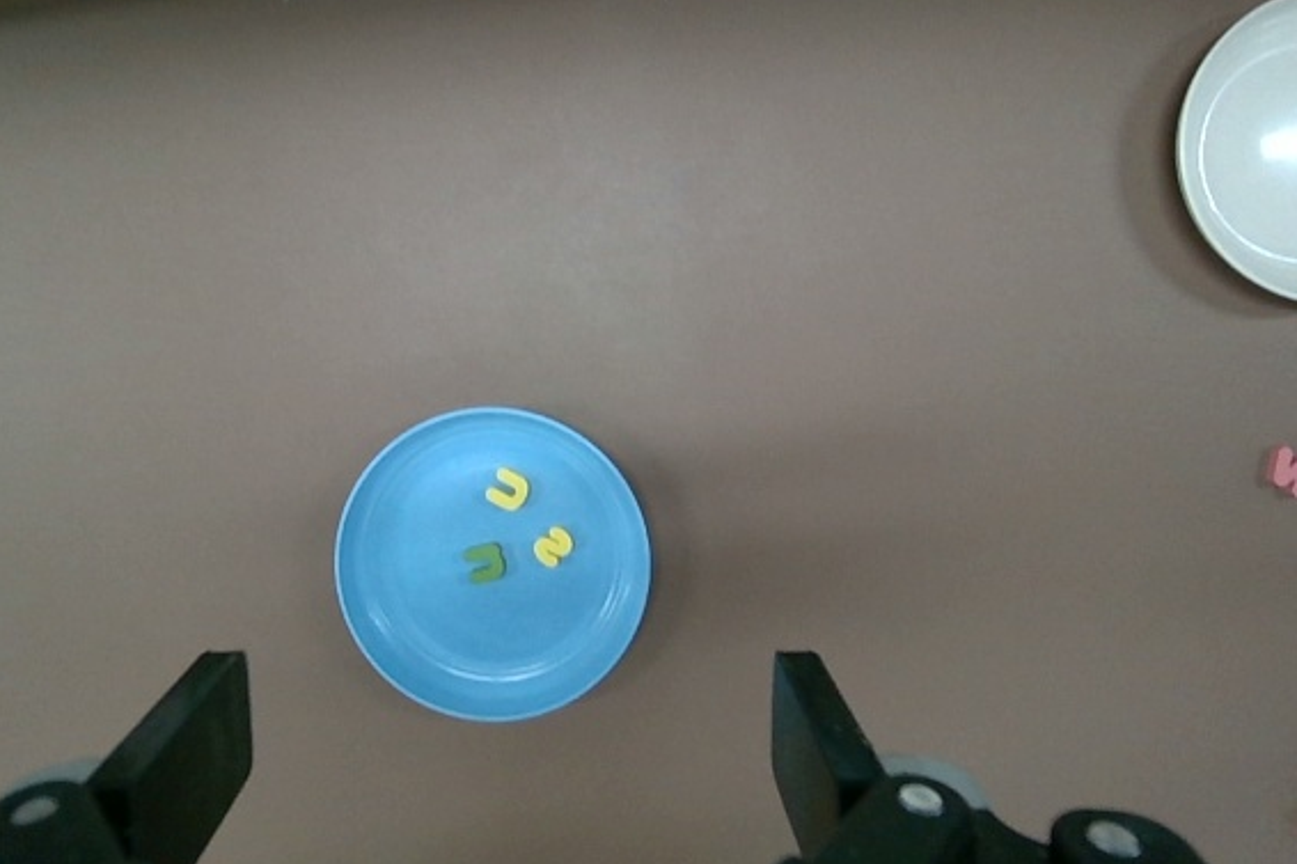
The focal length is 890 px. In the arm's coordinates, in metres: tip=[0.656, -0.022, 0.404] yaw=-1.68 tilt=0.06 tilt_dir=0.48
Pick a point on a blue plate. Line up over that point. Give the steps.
Blue plate: pixel (496, 603)
Going straight down, the gripper lands at: (579, 406)
Error right in the picture ≈ -0.056 m
Error up in the picture ≈ -0.125 m
Picture right, in the arm's axes = (cos(yaw), sin(yaw)) = (cos(-1.68), sin(-1.68)) = (-0.109, -0.994)
Picture up, in the arm's axes = (-sin(yaw), cos(yaw)) = (0.994, -0.109)
Move = error right · picture right + error up · picture up = -0.056 · (-0.109, -0.994) + (-0.125) · (0.994, -0.109) = (-0.118, 0.069) m
New position = tip + move = (0.656, -0.022) + (-0.118, 0.069) = (0.538, 0.047) m
Distance to move = √((-0.118)² + 0.069²) = 0.137 m
Lined up to begin with (within 0.02 m)? 0.137 ≥ 0.02, so no
